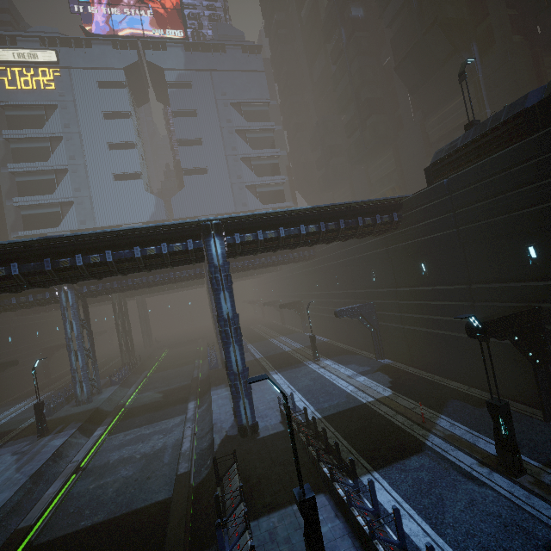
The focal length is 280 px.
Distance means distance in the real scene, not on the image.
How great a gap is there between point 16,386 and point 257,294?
50.9m

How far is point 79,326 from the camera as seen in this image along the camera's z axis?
87.2 feet

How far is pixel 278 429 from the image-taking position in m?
15.3

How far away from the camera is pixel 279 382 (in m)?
22.5

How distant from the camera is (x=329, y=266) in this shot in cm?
3061

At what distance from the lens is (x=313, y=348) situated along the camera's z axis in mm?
26156

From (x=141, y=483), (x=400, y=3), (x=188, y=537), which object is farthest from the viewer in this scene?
(x=400, y=3)

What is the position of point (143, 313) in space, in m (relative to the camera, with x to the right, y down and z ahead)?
(-26.55, 7.70, 55.34)

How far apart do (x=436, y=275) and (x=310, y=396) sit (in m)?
11.4

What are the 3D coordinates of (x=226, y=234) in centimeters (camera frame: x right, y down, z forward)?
(-280, -236, 1588)

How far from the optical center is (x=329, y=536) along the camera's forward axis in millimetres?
8484

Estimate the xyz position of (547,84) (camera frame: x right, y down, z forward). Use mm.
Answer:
(11328, -7928, 11453)

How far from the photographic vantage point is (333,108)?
51.3 metres

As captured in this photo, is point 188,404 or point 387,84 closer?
point 188,404

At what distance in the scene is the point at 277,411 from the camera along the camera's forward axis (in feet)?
57.1

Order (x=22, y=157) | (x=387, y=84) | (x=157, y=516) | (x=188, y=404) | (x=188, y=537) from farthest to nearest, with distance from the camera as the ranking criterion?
(x=22, y=157), (x=387, y=84), (x=188, y=404), (x=157, y=516), (x=188, y=537)

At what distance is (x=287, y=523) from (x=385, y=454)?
4.97m

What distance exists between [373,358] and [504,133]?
18.0 metres

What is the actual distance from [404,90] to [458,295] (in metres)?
32.5

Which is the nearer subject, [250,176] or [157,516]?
[157,516]

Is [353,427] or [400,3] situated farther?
[400,3]

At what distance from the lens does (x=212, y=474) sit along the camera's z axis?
1316 centimetres

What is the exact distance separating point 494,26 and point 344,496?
3788 cm
